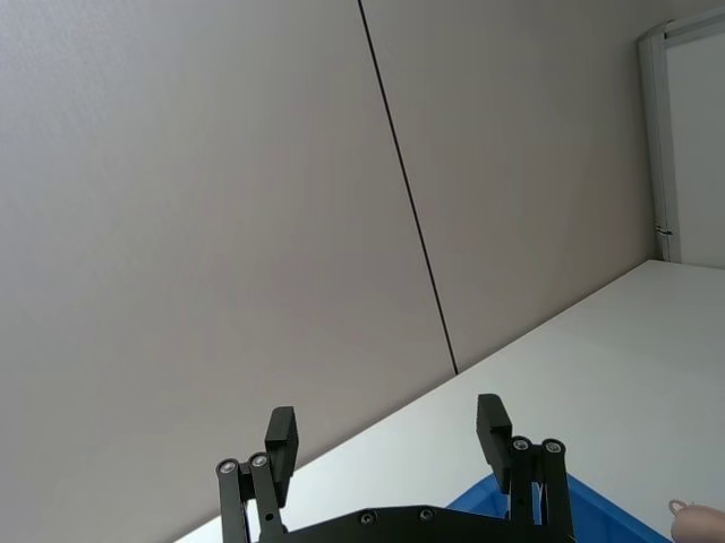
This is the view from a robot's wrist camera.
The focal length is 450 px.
Q1. Let me know the depth of the spot at 606,369.
A1. The camera is 21 inches from the spot at 606,369.

Q2. closer to camera: the spot at 203,318 or the spot at 384,210?
A2. It looks like the spot at 203,318 is nearer.

Q3. How far from the camera would you say the spot at 172,27 is?
A3. Roughly 16 inches from the viewpoint.

Q4. If you measured from the camera, would the spot at 410,524 or the spot at 451,209 be closer?
A4. Going with the spot at 410,524.

